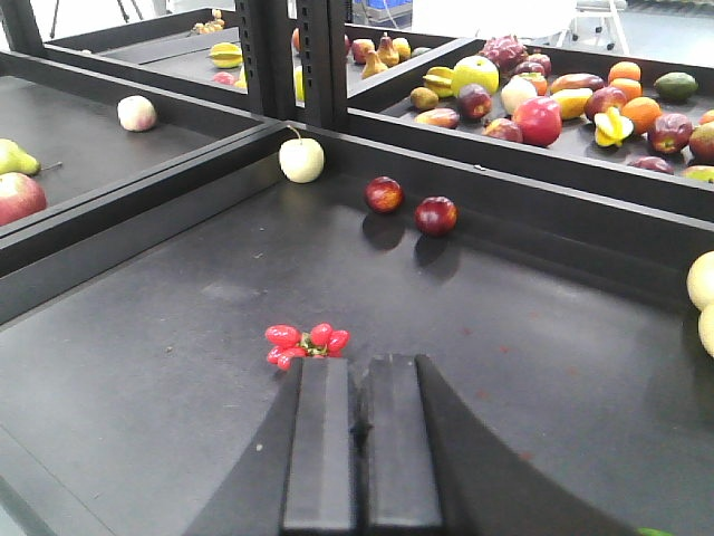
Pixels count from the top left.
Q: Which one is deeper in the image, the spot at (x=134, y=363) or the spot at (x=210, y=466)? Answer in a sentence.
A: Between the spot at (x=210, y=466) and the spot at (x=134, y=363), the one lying at greater depth is the spot at (x=134, y=363).
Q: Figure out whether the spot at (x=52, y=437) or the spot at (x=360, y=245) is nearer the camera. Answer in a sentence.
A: The spot at (x=360, y=245) and the spot at (x=52, y=437) differ in depth, and the closer of them is the spot at (x=52, y=437).
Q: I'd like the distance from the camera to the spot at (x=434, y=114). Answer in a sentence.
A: The spot at (x=434, y=114) has a depth from the camera of 43.4 in.
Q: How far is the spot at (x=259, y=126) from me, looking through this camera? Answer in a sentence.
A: In this image, the depth of the spot at (x=259, y=126) is roughly 40.6 in.
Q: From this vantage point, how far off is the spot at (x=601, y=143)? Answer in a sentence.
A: Measured from the camera, the spot at (x=601, y=143) is 41.9 in away.
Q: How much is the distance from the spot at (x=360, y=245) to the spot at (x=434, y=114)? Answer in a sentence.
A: Going straight from the spot at (x=360, y=245) to the spot at (x=434, y=114) covers 16.8 in.
